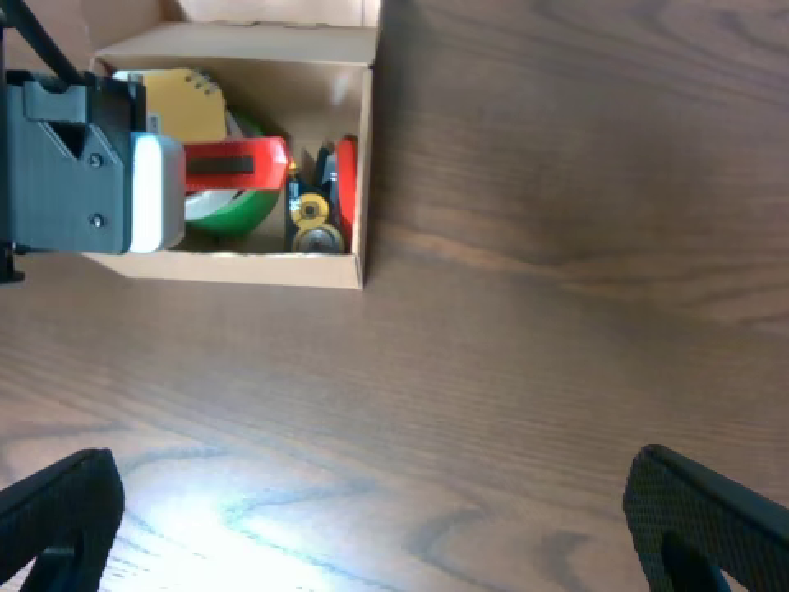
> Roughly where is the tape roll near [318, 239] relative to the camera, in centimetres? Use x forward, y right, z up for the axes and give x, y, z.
40.2, -3.9, 4.1
